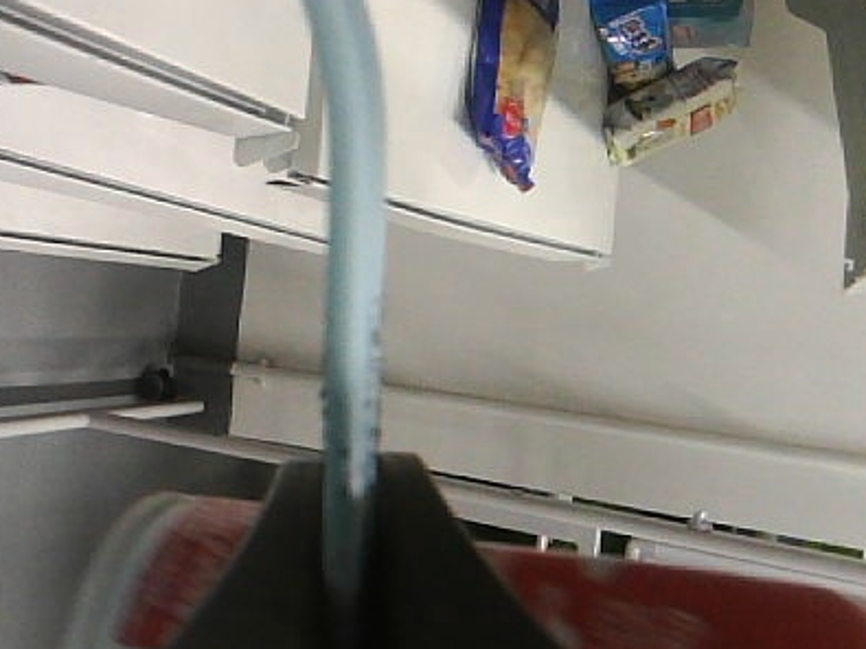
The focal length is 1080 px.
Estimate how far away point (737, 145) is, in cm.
144.0
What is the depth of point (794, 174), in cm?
141.1
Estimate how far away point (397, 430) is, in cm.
162.9
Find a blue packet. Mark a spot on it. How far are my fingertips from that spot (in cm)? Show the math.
Where the fingertips would meet: pixel (347, 530), depth ≈ 12.0 cm
Blue packet: pixel (630, 12), depth ≈ 110.9 cm
Forward = object depth − fingertip depth = 110.9 − 12.0 = 98.9 cm
Right of the fingertips ≈ 29.2 cm
Down from the fingertips ≈ -28.5 cm
Straight-line distance = √(forward² + right² + down²) = √(98.9² + 29.2² + (-28.5)²) = 107.0 cm
